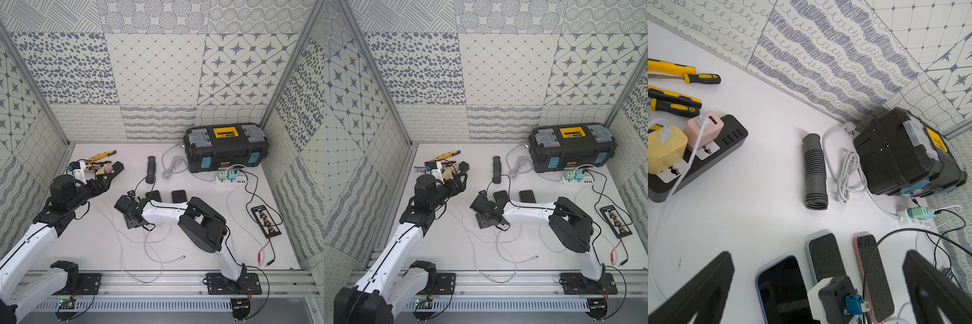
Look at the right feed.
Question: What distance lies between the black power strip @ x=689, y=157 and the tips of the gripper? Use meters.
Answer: 0.235 meters

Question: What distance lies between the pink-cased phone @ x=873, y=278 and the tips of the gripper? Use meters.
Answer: 0.347 meters

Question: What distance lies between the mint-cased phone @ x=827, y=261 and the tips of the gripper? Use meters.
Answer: 0.260 meters

